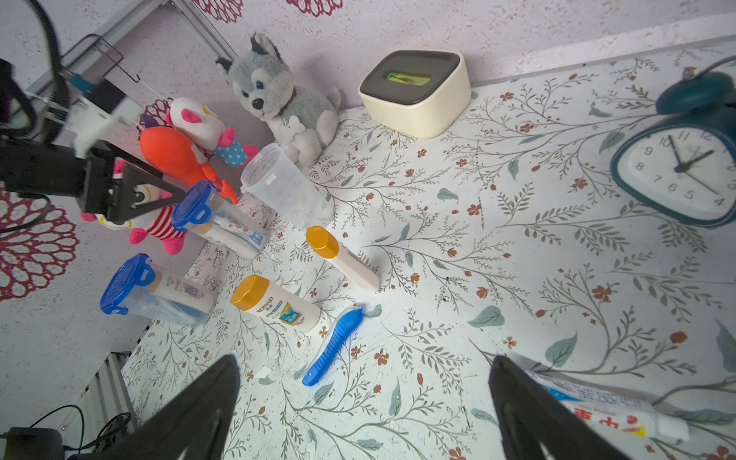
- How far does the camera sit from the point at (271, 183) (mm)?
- 357 mm
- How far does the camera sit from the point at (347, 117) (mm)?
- 611 mm
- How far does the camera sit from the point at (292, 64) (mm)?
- 649 mm
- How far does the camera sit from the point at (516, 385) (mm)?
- 81 mm
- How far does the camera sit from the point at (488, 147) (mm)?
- 367 mm
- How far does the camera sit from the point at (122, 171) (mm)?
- 317 mm
